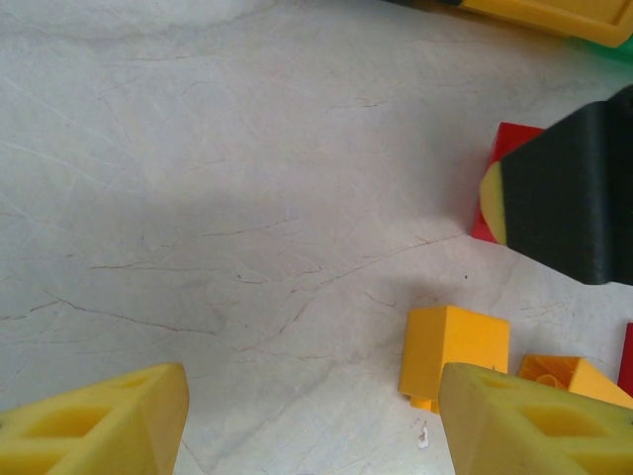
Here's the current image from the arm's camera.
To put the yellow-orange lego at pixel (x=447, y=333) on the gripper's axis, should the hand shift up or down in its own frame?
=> down
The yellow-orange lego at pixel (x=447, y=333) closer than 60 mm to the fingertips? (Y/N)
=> N
